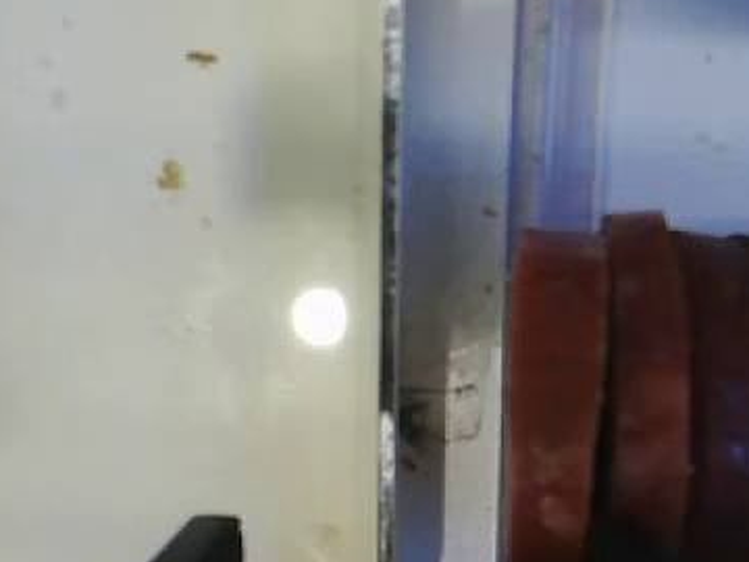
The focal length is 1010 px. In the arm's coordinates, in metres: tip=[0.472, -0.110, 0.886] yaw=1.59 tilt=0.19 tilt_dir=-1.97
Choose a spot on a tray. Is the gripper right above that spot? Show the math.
Tray: at (146, 40)
Where the gripper would land: (477, 341)
Offset right in the picture ≈ -0.059 m
Offset up in the picture ≈ 0.052 m
Picture right, in the arm's axes = (cos(yaw), sin(yaw)) = (cos(1.59), sin(1.59)) = (-0.019, 1.000)
Picture up, in the arm's axes = (-sin(yaw), cos(yaw)) = (-1.000, -0.019)
Move = offset right · picture right + offset up · picture up = -0.059 · (-0.019, 1.000) + 0.052 · (-1.000, -0.019) = (-0.051, -0.060) m
New position = tip + move = (0.472, -0.110) + (-0.051, -0.060) = (0.421, -0.170) m
Distance to move = √((-0.051)² + (-0.060)²) = 0.079 m
Lined up (within 0.02 m)? 0.079 ≥ 0.02, so no
